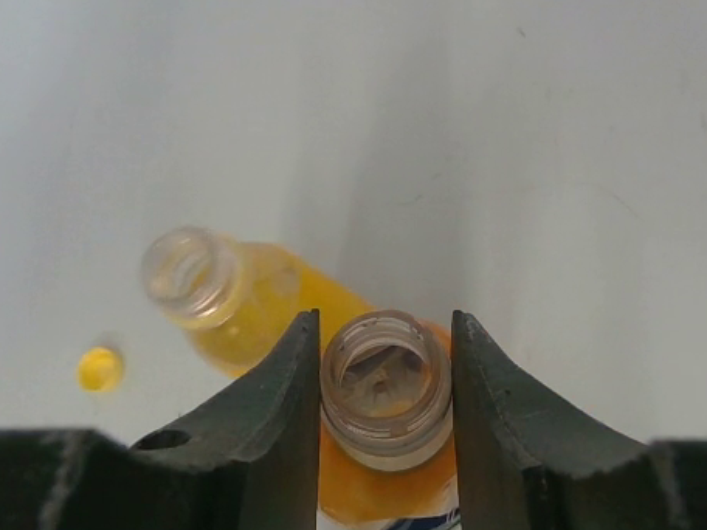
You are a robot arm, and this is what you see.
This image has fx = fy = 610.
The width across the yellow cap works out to 3 centimeters.
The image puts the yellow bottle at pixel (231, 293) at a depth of 19 centimeters.
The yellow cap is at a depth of 42 centimeters.
